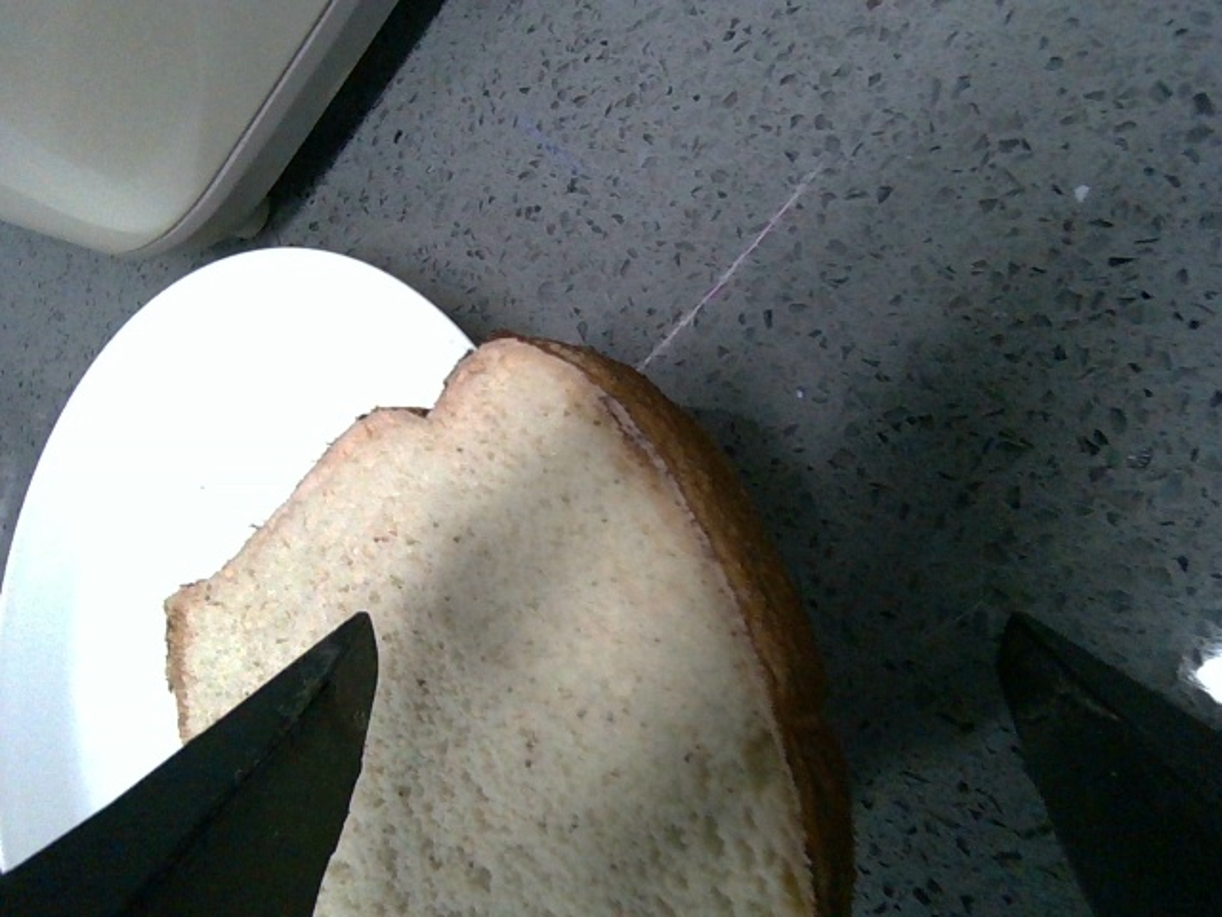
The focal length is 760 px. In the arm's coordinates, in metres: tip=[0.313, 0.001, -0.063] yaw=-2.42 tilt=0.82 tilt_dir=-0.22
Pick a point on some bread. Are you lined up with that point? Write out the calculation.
Bread: at (600, 740)
Where the gripper would land if lowered straight down: (671, 638)
Gap right in the picture ≈ -0.005 m
Gap up in the picture ≈ -0.012 m
Picture right, in the arm's axes = (cos(yaw), sin(yaw)) = (cos(-2.42), sin(-2.42)) = (-0.751, -0.661)
Picture up, in the arm's axes = (-sin(yaw), cos(yaw)) = (0.661, -0.751)
Move = gap right × picture right + gap up × picture up = -0.005 × (-0.751, -0.661) + (-0.012) × (0.661, -0.751) = (-0.004, 0.012) m
Goal = tip + move = (0.313, 0.001) + (-0.004, 0.012) = (0.309, 0.013) m
Distance to move = √((-0.004)² + 0.012²) = 0.013 m
Lined up (within 0.02 m)? 0.013 < 0.02, so yes
